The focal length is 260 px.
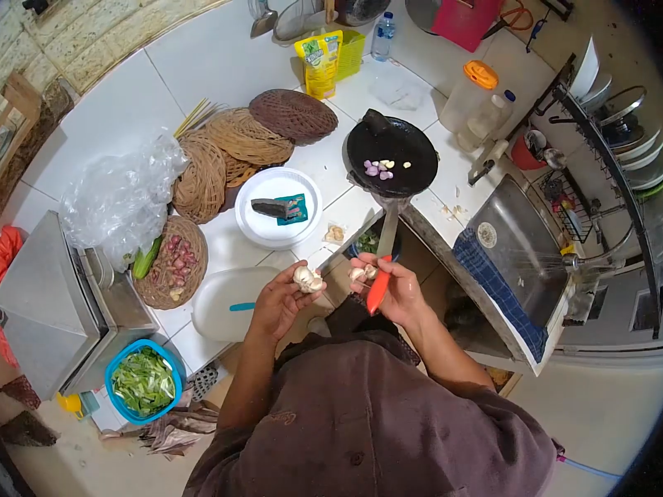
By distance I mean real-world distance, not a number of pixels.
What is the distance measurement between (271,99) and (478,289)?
0.765m

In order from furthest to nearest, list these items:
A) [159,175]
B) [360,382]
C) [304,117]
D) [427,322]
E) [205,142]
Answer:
[304,117] > [205,142] > [159,175] > [427,322] > [360,382]

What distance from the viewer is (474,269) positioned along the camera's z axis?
24.39 inches

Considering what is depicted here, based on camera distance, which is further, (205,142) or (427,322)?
(205,142)

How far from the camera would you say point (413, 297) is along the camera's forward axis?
1.311 feet

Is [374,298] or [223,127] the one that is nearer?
[374,298]

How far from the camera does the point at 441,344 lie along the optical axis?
0.371 m

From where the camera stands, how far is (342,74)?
67.5cm

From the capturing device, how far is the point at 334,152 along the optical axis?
0.671 metres

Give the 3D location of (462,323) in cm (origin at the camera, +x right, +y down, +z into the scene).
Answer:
(65.2, 36.9, 110.4)

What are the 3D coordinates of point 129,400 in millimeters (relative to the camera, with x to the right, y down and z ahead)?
(-495, 395, 403)

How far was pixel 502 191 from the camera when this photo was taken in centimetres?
76.5

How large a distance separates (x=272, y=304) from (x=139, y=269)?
15.98 inches

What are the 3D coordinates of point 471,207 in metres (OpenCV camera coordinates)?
(0.415, -0.115, 0.661)

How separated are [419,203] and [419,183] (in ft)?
0.190

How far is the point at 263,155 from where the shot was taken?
21.78 inches

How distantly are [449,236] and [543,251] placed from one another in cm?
53.7

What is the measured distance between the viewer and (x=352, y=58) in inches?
25.73

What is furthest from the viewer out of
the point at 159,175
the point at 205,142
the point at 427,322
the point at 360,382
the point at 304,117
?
the point at 304,117

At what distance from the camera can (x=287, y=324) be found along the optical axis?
16.51 inches

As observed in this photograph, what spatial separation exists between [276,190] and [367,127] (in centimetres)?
29.6

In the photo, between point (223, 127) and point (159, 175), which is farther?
point (223, 127)

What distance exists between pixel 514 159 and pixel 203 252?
95.6 centimetres
